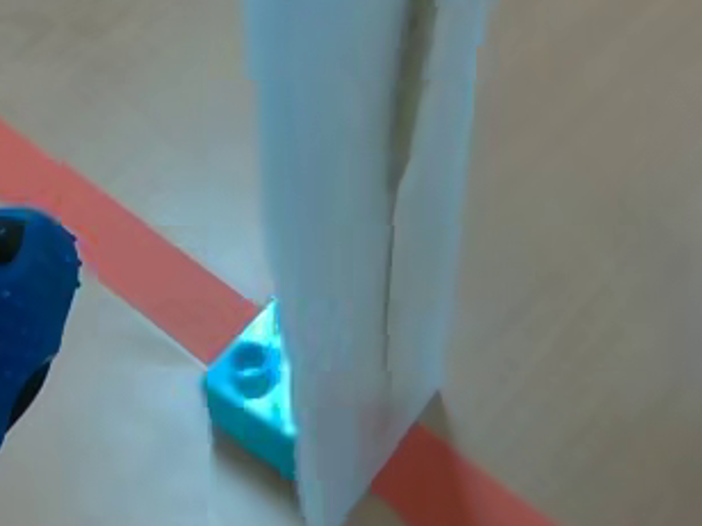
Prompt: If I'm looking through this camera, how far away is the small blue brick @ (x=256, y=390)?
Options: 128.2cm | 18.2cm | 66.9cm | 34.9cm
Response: 18.2cm

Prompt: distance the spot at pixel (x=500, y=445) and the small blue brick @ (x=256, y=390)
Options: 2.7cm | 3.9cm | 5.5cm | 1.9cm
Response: 5.5cm

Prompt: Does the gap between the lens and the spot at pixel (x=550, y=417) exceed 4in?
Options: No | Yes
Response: Yes

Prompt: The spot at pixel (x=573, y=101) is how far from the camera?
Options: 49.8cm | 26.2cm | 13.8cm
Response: 26.2cm

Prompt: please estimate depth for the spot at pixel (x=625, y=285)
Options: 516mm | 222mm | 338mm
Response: 222mm

